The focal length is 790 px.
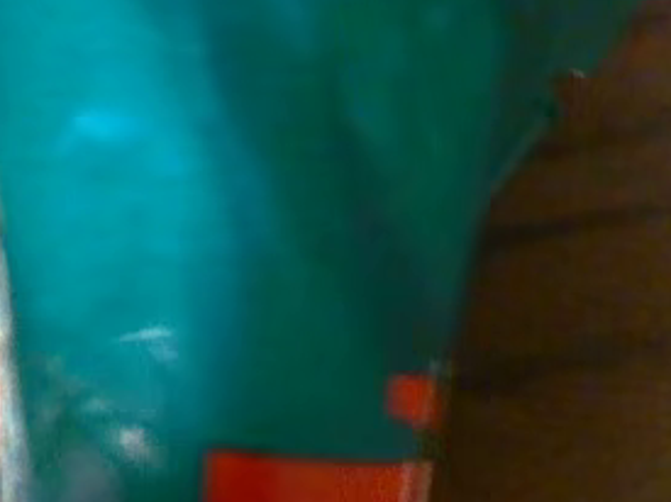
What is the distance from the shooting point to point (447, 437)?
0.121m

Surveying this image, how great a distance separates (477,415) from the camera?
120mm

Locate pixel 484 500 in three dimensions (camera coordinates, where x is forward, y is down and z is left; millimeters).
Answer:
(121, 36, -21)

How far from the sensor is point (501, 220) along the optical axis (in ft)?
0.386

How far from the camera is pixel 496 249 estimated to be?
11.8 cm

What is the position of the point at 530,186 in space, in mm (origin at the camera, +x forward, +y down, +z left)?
(117, -9, -26)

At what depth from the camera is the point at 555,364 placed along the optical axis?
0.118m

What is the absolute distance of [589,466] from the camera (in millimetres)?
118

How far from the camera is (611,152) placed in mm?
114

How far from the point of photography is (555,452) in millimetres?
119

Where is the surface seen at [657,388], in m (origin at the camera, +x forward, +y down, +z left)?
(0.116, 0.018, -0.042)

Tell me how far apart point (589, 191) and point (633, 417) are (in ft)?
0.102

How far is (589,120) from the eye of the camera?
11.4 centimetres
